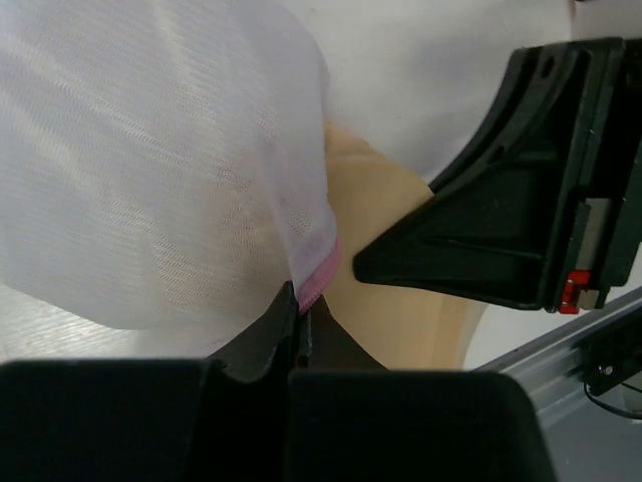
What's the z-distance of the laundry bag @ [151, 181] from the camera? 25.8 centimeters from the camera.
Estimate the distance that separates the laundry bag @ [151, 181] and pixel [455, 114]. That's roughly 23.7 centimeters.
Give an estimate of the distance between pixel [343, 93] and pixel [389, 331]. They're about 17.3 centimeters apart.
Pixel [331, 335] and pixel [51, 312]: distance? Roughly 22.4 centimeters.
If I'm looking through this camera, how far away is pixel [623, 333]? It's about 42.3 centimeters away.
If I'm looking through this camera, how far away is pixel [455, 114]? Pixel [455, 114] sits about 31.6 centimeters away.
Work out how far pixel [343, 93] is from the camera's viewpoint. Close to 28.1 centimeters.
